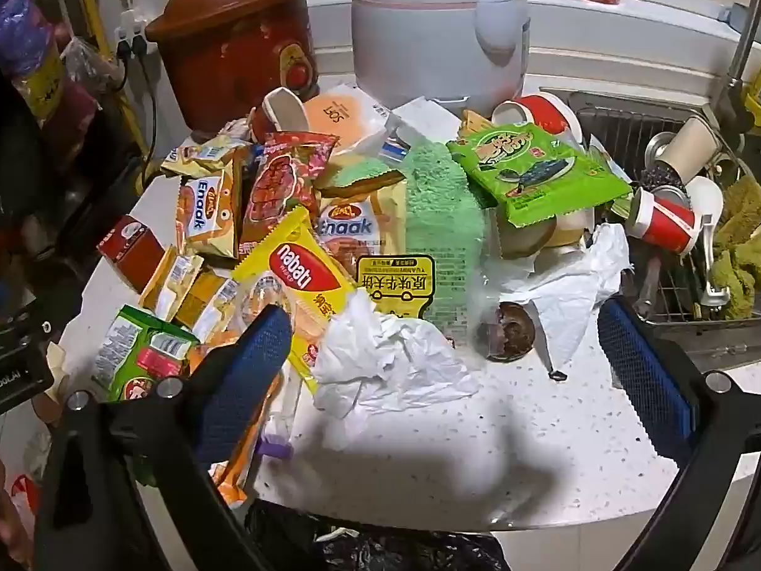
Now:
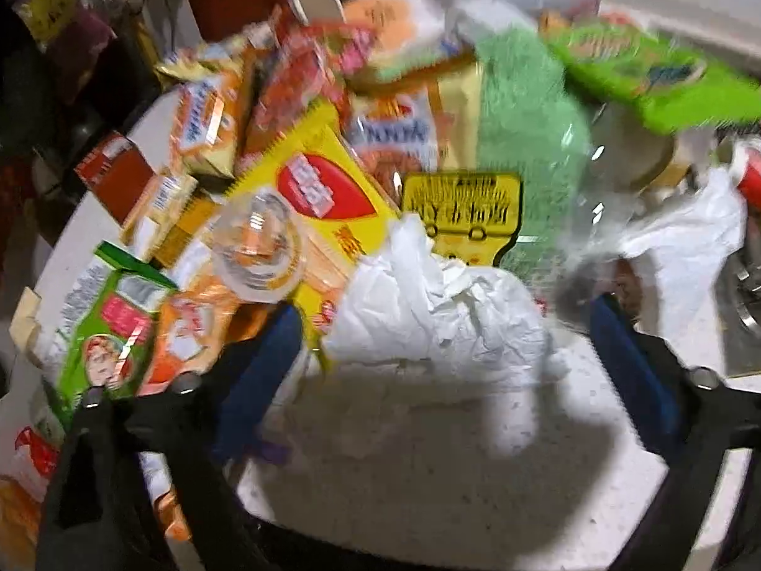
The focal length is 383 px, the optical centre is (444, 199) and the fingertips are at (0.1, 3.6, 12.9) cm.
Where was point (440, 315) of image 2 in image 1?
[382, 349]
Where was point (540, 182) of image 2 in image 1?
[446, 261]
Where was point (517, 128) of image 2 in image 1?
[432, 223]
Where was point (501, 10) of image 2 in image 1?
[429, 115]
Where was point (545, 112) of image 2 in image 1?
[451, 210]
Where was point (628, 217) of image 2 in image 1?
[526, 274]
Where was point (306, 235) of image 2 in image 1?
[294, 302]
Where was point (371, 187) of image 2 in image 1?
[336, 268]
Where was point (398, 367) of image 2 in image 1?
[361, 385]
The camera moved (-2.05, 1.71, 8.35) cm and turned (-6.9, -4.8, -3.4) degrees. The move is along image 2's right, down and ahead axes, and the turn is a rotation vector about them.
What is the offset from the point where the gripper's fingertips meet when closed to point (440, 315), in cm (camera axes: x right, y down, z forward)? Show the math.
Same point in image 1: (382, 349)
Lens distortion: too large to triangulate
Estimated depth ≈ 12.7 cm
Right of the camera ≈ -0.2 cm
Down from the camera ≈ 4.0 cm
From the fingertips = (right, down, depth) − fingertips = (-0.2, 4.0, 12.7) − (0.1, 3.6, 12.9) = (-0.3, 0.4, -0.2) cm
Would the fingertips close on that exact spot? yes
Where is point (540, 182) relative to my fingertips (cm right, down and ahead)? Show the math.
Same point in image 1: (446, 261)
Lens distortion: small
With the camera's turn undone = (446, 261) rotated by (6.9, 4.8, 3.4) degrees = (476, 215)
Shift in x = 476 − 540 = -64 px
Pixels from centre = 476 − 444 = 32 px
Depth = (focal length × move right − pixels from centre × move ahead) ÷ shift = (383 × (-2.05) − 32 × 8.35) ÷ (-64) = (-785.15 − 267.2) ÷ (-64) = -1052.35 ÷ (-64) = 16.4 cm
Right of the camera = (x − centre x) × depth ÷ focal length = (540 − 444) × 16.4 ÷ 383 = 4.1 cm
Down from the camera = (y − centre y) × depth ÷ focal length = (182 − 199) × 16.4 ÷ 383 = -0.7 cm
From the fingertips = (right, down, depth) − fingertips = (4.1, -0.7, 16.4) − (0.1, 3.6, 12.9) = (4.0, -4.3, 3.5) cm
Would the fingertips close on that exact spot? no
